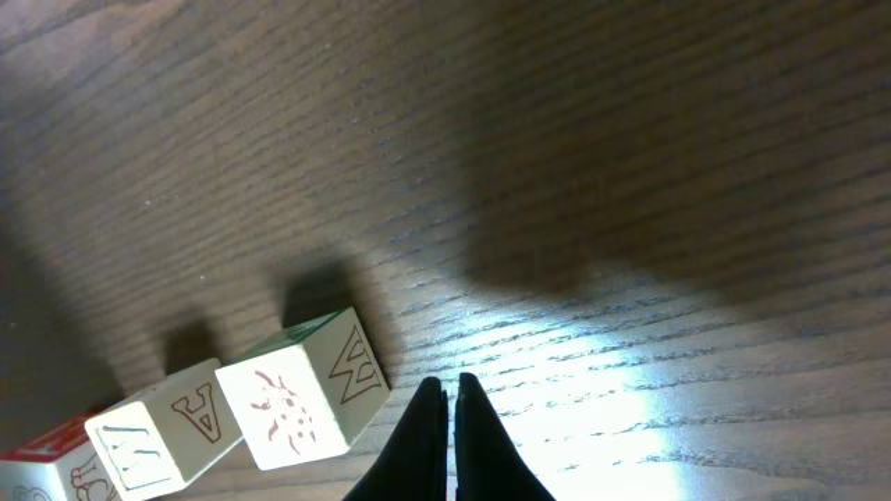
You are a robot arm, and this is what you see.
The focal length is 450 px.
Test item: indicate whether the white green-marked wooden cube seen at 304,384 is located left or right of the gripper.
Going by the photo, left.
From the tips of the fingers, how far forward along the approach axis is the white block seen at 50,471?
3.2cm ahead.
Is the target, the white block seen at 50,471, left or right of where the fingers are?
The answer is left.
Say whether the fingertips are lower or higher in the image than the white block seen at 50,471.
The fingertips are higher in the image.
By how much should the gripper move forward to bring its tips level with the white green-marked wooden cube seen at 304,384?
1.4cm more.
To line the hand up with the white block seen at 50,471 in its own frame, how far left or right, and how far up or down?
Move 13.0cm to the left and 5.8cm down.
